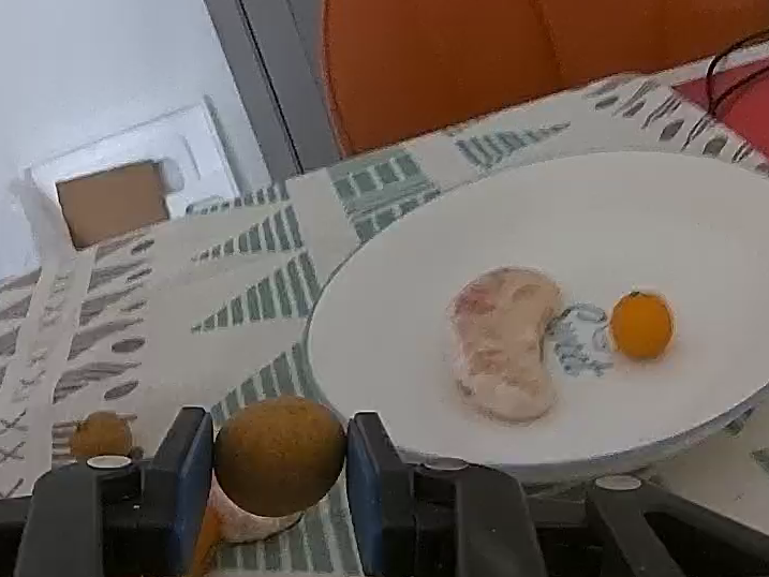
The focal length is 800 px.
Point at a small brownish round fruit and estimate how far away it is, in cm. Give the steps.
Position in the image: (279, 454)
Edge pixels: (280, 396), (280, 517)
Span in the image = 517 - 396 = 121 px
True span ≈ 2.0 cm
Distance from the camera = focal length × true span / span in the image = 800 × 2.0 / 121 = 13.2 cm
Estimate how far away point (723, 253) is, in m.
0.291
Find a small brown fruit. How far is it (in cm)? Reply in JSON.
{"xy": [107, 435], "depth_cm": 33.7}
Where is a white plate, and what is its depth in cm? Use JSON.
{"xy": [724, 237], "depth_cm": 29.4}
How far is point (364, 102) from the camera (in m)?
0.721
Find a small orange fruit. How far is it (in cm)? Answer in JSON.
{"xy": [640, 325], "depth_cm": 27.3}
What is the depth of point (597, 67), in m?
0.771
